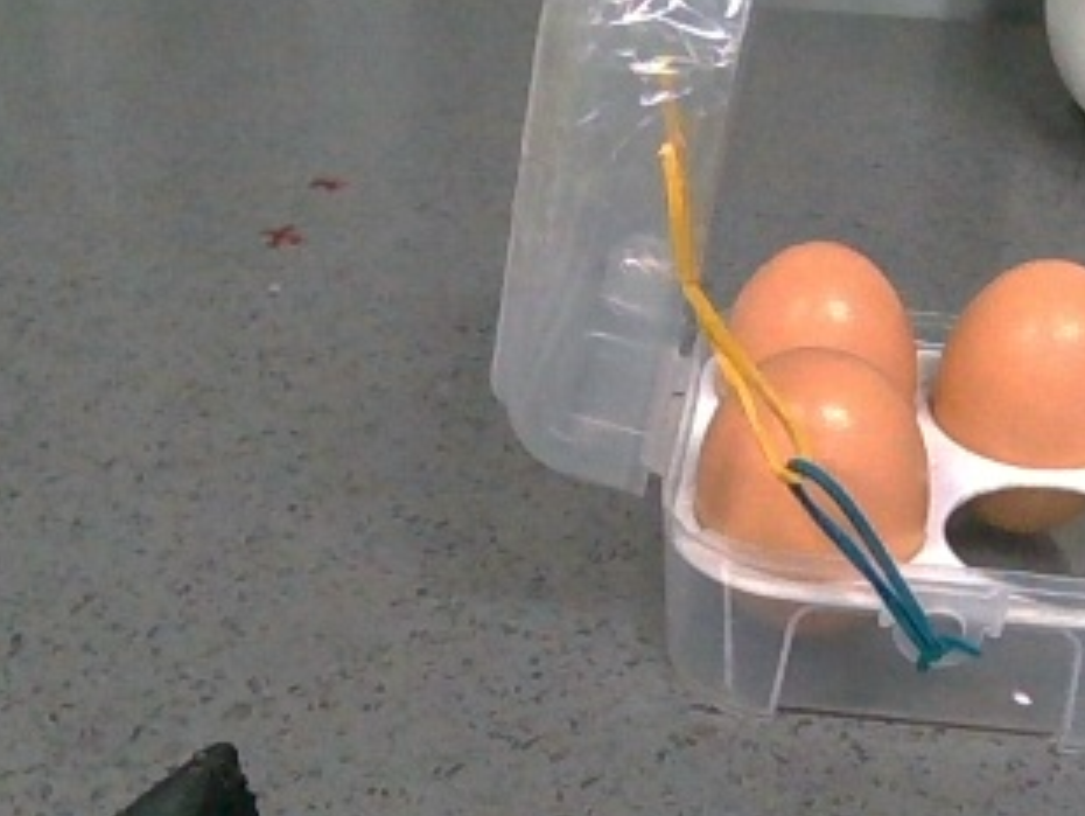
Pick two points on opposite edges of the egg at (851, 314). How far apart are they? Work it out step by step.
Actual size ≈ 3.4 cm
Edge pixels: (744, 287), (910, 329)
Size in pixels = √((910 - 744)² + (329 - 287)²) = 171 px
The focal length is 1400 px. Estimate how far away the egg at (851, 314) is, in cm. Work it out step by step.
Depth = focal length × actual size / size in pixels = 1400 × 3.4 / 171 = 27.8 cm
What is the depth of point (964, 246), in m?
0.449
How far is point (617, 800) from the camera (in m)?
0.233
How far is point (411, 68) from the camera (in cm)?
59.6
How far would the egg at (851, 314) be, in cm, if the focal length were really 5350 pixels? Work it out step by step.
Depth = focal length × actual size / size in pixels = 5350 × 3.4 / 171 = 106.4 cm
